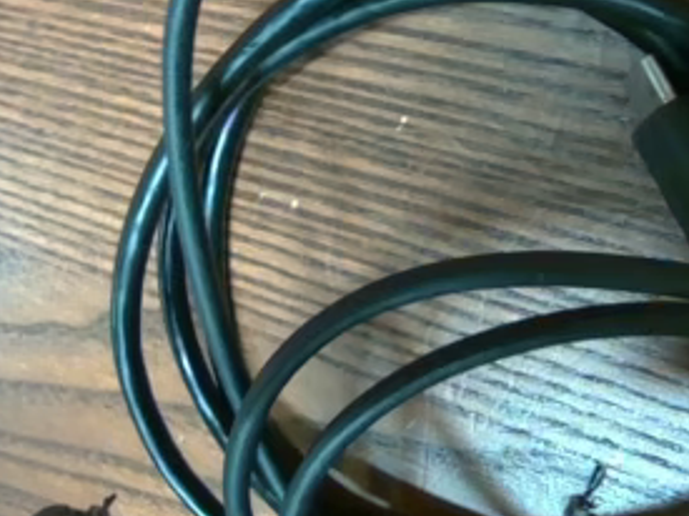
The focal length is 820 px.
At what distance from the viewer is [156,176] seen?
0.130 m

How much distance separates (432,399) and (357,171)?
0.040 meters

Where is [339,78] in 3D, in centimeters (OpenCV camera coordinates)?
(-0.1, -2.8, 12.6)

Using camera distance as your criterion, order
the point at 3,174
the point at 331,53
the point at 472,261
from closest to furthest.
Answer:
1. the point at 472,261
2. the point at 331,53
3. the point at 3,174

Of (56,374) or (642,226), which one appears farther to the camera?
(56,374)

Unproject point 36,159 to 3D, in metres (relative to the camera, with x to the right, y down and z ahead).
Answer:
(-0.062, -0.020, 0.163)

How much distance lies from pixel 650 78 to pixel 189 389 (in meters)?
0.093

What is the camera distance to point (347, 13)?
11.5 cm

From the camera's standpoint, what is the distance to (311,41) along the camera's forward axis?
0.119 metres

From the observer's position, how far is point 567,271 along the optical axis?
3.79 inches

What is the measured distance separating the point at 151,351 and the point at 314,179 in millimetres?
55

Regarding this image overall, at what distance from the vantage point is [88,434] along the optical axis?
0.593 feet

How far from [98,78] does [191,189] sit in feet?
0.144

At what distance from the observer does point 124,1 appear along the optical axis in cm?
14.1

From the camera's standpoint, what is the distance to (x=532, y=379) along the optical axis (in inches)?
4.94

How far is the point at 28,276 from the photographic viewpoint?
0.174 meters

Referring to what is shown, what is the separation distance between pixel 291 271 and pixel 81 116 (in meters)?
0.052

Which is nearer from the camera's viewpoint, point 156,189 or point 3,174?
point 156,189

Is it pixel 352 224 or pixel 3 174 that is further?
pixel 3 174

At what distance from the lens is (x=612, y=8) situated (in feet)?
0.329

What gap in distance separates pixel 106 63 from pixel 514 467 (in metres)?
0.100

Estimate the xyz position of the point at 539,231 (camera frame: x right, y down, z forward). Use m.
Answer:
(0.028, -0.004, 0.118)

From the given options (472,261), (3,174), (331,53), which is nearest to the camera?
(472,261)
